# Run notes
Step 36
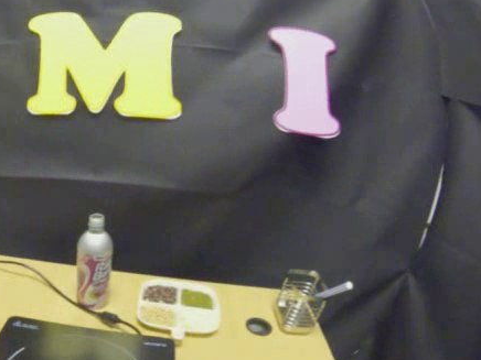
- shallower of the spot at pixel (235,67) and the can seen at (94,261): can seen at (94,261)
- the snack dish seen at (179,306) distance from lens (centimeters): 64
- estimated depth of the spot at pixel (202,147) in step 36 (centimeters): 82
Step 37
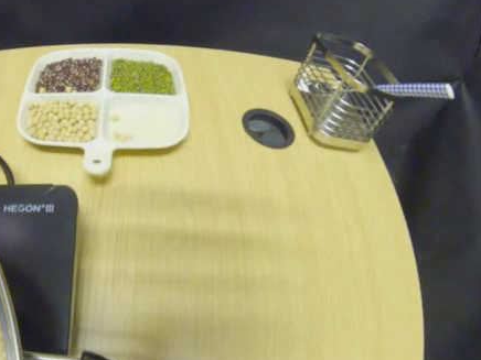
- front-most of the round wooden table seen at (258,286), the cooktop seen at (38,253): cooktop
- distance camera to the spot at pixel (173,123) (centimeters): 32
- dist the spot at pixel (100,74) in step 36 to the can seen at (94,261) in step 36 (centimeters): 49
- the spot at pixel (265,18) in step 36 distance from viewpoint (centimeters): 82
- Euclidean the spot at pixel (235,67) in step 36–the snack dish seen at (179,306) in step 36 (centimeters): 60
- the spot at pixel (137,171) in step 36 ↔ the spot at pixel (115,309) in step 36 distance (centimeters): 36
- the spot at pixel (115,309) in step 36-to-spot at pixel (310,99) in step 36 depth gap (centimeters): 24
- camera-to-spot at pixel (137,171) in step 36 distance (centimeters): 80
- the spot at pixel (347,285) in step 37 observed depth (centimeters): 29
